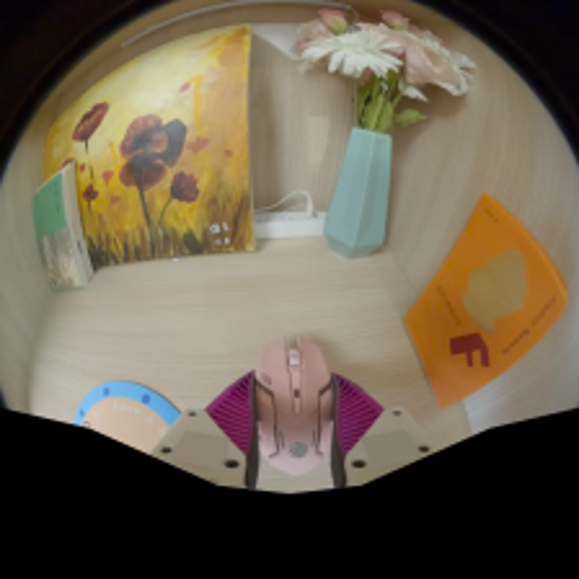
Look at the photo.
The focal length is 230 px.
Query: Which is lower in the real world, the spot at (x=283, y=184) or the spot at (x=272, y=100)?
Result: Of the spot at (x=283, y=184) and the spot at (x=272, y=100), the spot at (x=283, y=184) is lower.
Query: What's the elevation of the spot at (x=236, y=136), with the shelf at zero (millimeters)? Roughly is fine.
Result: Measured up from the shelf, the spot at (x=236, y=136) is at 178 millimeters.
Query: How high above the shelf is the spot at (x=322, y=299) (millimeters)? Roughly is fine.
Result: Measured up from the shelf, the spot at (x=322, y=299) is at 0 millimeters.
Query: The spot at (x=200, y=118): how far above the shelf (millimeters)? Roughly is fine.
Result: The spot at (x=200, y=118) is 212 millimeters above the shelf.
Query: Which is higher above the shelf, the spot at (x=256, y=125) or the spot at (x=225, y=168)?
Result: Of the spot at (x=256, y=125) and the spot at (x=225, y=168), the spot at (x=256, y=125) is higher.
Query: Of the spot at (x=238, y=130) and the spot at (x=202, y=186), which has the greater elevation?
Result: The one that's higher is the spot at (x=238, y=130).
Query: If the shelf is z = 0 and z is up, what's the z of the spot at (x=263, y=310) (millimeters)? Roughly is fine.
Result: Measured up from the shelf, the spot at (x=263, y=310) is at 0 millimeters.
